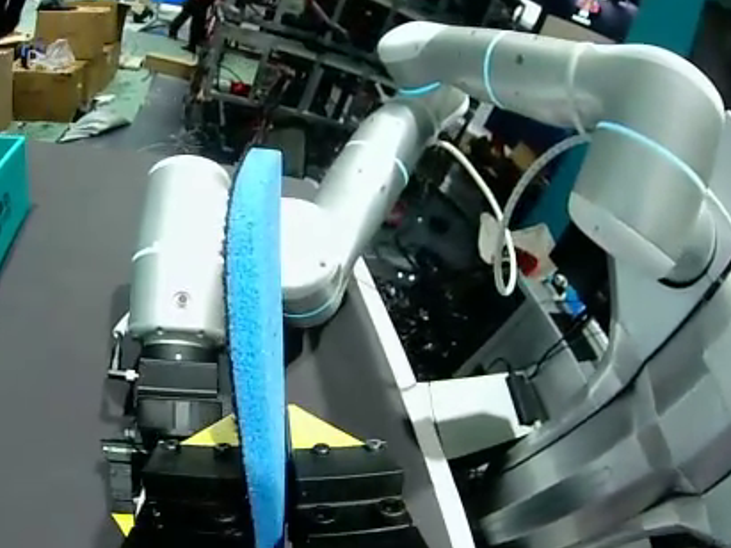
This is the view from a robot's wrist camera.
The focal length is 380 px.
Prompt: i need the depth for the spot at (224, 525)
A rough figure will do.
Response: 6cm

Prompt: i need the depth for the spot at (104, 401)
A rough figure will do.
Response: 33cm

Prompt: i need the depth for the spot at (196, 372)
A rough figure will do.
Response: 27cm

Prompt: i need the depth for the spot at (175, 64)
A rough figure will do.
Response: 300cm

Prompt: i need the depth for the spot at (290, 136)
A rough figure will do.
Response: 217cm

